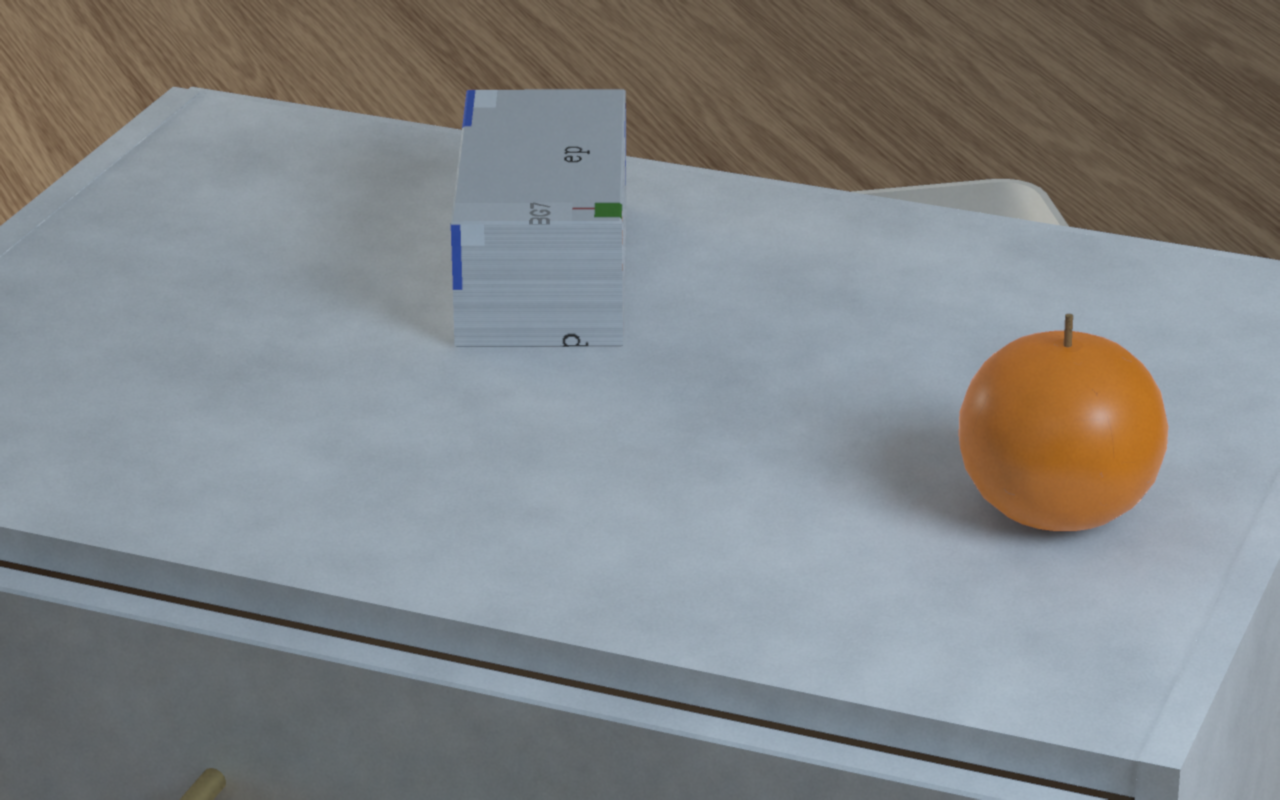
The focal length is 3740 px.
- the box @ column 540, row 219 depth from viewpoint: 1.2 m
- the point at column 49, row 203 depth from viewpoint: 1.3 m
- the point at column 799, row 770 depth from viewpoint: 1.1 m
